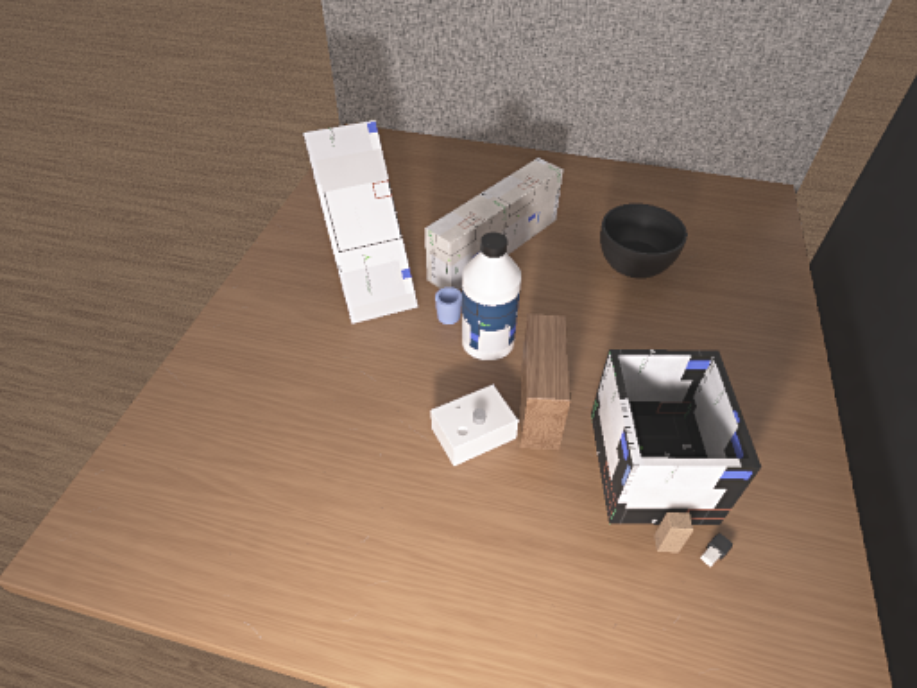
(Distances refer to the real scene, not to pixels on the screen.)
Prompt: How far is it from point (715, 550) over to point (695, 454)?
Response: 11.0 cm

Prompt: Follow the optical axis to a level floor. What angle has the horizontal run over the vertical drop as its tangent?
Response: 42°

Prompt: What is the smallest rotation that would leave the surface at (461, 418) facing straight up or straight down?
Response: 0°

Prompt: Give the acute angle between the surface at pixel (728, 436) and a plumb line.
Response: 0°

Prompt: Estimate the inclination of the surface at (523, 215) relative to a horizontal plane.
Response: 90°

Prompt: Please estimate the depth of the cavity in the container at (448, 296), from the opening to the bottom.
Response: 3.2 cm

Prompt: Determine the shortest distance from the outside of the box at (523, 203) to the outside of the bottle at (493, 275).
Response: 6.2 cm

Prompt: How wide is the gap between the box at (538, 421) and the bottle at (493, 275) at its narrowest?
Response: 2.5 cm

